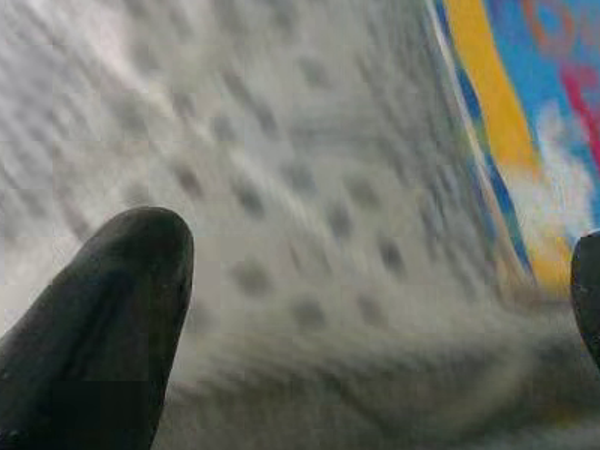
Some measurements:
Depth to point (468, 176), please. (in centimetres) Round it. 17
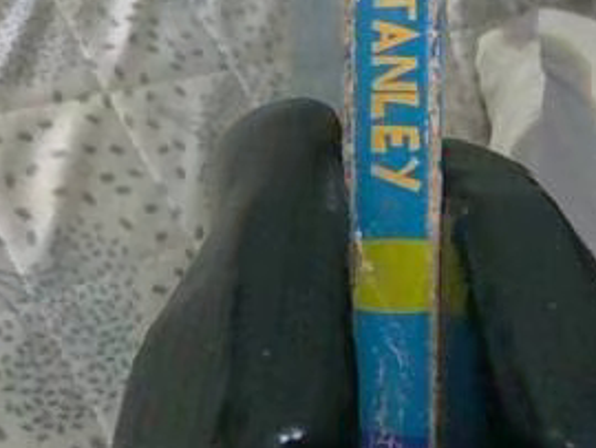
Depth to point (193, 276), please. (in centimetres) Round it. 7
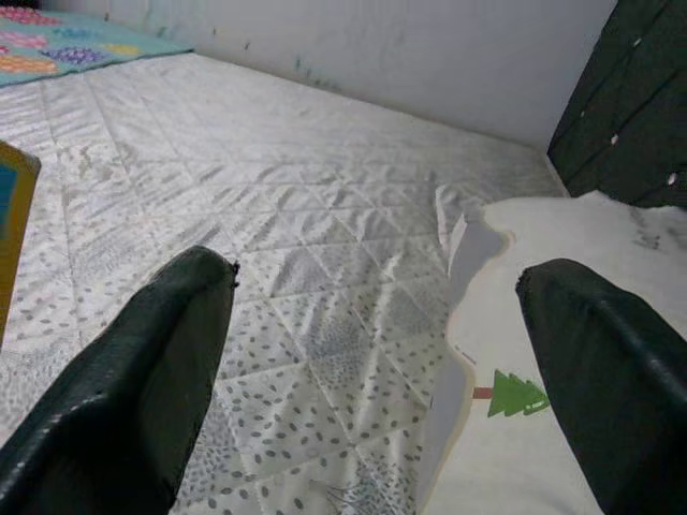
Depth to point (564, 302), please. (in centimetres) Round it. 8
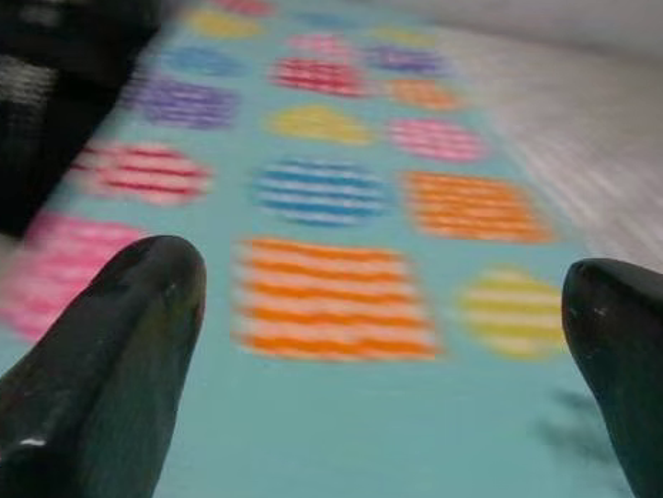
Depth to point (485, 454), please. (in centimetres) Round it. 32
